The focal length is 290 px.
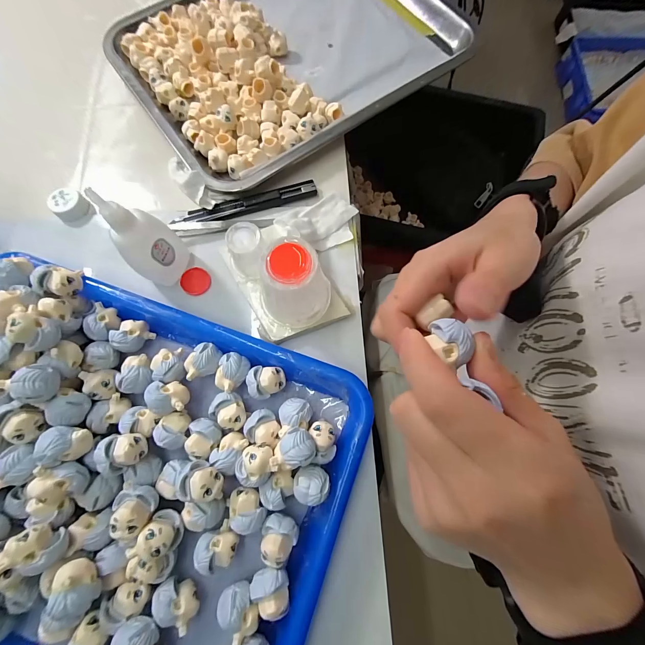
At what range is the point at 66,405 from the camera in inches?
7.63

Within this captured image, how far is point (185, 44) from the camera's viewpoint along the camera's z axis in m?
0.32

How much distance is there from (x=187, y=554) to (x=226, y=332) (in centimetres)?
15.8

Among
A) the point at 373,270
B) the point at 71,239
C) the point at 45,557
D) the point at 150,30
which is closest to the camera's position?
the point at 45,557

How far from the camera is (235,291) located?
0.869ft

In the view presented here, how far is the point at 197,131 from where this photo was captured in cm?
28.9

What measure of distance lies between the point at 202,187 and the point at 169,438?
0.711ft

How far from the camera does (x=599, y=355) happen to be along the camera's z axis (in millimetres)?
171

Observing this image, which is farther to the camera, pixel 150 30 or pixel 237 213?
pixel 150 30

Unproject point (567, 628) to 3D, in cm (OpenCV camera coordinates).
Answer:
(10.3, 12.9, 12.4)

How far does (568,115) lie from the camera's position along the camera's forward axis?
124.3 centimetres

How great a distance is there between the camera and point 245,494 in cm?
19.9

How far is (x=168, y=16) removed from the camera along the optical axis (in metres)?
0.32

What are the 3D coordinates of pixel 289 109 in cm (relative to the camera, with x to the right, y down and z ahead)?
(-3.3, -21.3, 29.3)

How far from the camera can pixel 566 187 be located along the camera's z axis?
0.25 meters

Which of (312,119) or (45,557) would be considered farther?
(312,119)

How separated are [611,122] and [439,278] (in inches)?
8.49

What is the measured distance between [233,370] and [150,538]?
10.9 cm

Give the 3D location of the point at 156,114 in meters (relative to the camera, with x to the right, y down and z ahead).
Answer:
(-0.164, -0.205, 0.290)

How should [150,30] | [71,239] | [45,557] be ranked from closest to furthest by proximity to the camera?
[45,557]
[71,239]
[150,30]

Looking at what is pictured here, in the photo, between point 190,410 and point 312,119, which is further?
point 312,119

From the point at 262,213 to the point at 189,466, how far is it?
8.71 inches

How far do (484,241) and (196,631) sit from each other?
30.2cm
